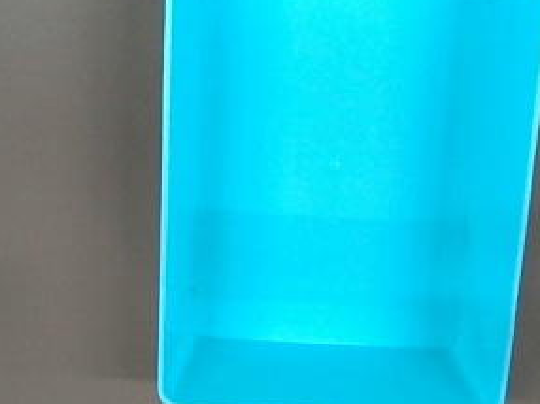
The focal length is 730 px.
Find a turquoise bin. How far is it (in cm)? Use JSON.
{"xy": [355, 80], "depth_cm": 55.1}
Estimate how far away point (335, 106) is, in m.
0.56
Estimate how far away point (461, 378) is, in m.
0.54
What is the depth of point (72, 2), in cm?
54.7
